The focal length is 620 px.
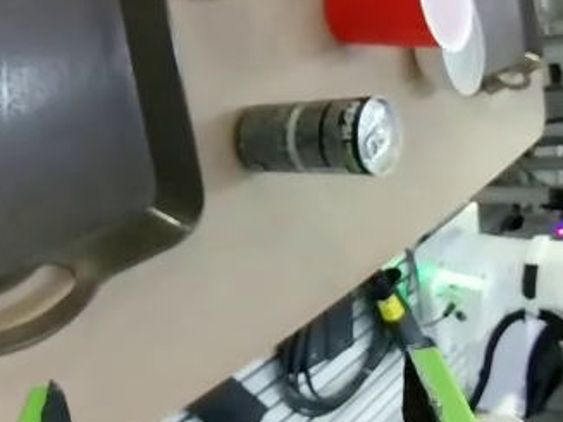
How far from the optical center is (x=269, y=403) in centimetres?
73.5

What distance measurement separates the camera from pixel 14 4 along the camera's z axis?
0.309m

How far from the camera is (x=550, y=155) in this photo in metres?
2.503

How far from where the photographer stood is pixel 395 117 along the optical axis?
0.415m

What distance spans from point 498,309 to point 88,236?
782mm

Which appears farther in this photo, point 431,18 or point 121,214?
point 431,18

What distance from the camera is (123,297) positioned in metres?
0.389

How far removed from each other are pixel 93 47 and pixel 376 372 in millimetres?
710

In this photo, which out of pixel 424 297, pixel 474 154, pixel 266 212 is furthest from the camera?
pixel 424 297

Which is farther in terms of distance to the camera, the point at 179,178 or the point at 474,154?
the point at 474,154

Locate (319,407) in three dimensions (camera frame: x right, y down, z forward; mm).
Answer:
(54, 259, 799)

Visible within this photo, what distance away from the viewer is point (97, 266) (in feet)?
1.147

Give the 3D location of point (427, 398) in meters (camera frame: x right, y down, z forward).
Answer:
(0.028, 0.036, 0.115)

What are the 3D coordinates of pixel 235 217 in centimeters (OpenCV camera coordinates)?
(-3.4, 0.5, 46.2)

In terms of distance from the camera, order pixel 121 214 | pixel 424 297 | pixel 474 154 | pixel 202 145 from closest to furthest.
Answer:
pixel 121 214 → pixel 202 145 → pixel 474 154 → pixel 424 297

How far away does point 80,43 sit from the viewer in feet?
1.132

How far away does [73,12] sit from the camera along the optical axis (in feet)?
1.113

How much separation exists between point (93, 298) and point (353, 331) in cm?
52.7

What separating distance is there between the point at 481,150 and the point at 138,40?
0.569 m

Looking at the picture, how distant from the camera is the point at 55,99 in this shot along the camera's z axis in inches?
13.25

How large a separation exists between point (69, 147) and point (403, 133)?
39.6cm

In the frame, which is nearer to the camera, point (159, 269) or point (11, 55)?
point (11, 55)

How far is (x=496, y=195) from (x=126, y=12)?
2.470 meters
